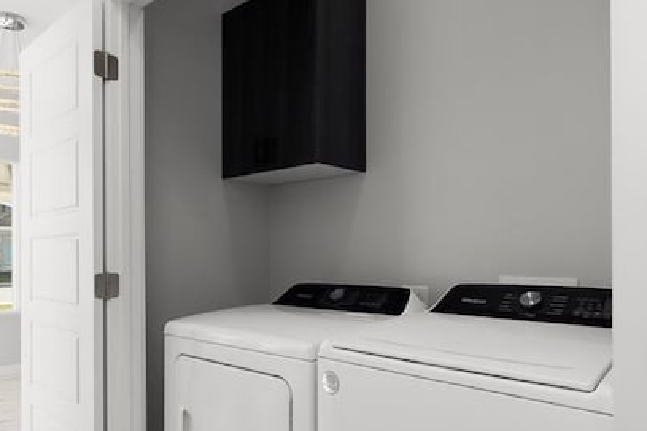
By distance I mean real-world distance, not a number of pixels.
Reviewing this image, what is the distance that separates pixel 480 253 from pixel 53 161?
64.1 inches

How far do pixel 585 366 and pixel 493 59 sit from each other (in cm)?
124

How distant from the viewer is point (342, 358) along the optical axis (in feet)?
4.22

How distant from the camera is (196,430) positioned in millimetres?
1638

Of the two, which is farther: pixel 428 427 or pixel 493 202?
pixel 493 202

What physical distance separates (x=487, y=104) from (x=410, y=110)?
12.2 inches

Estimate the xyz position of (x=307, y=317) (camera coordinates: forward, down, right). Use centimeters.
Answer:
(183, 36, -6)

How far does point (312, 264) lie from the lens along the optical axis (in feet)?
7.86

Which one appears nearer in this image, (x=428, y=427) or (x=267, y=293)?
(x=428, y=427)

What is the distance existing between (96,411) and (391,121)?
5.04 feet

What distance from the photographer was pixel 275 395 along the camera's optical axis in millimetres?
1420

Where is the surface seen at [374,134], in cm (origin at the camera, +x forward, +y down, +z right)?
(222, -33, 21)

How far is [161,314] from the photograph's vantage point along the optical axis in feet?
6.98

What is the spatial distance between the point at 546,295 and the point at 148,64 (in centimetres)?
172

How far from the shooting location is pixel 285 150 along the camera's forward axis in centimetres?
207

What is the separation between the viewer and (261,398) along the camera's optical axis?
4.77 feet

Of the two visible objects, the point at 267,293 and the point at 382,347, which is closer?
the point at 382,347

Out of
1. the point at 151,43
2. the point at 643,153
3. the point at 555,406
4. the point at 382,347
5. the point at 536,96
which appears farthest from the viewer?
the point at 151,43

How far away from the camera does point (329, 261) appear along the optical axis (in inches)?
91.6

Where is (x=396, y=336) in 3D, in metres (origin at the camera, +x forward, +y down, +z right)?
(1.29, 0.30, 0.18)

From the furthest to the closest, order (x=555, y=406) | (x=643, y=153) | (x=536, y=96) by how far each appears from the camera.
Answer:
(x=536, y=96)
(x=555, y=406)
(x=643, y=153)

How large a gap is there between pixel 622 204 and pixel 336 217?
157cm

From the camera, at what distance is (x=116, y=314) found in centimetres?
179
